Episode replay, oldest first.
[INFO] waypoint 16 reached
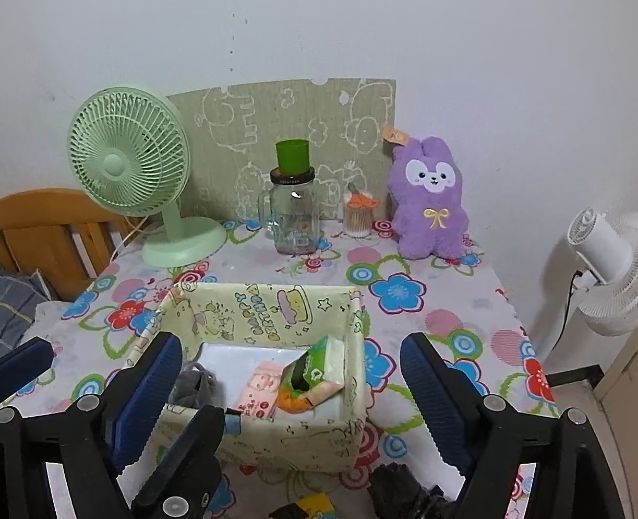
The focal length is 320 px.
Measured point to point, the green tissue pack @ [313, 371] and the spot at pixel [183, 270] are 353mm apart.
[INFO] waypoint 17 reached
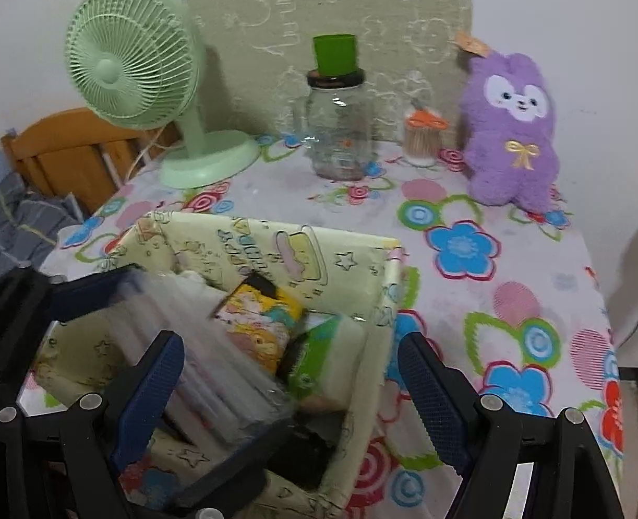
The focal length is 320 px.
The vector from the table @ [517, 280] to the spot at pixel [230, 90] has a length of 535mm.
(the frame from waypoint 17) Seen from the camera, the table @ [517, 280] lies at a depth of 277mm.
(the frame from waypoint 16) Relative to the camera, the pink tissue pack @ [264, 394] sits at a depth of 298mm.
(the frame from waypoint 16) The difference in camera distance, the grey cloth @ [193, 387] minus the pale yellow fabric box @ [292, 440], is 58mm.
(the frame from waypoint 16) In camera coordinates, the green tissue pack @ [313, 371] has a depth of 260mm.
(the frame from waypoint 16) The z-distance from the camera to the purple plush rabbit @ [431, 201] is 500mm.
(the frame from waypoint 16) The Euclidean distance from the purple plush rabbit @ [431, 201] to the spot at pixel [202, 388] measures 430mm.
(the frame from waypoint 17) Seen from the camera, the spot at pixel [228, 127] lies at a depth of 565mm.
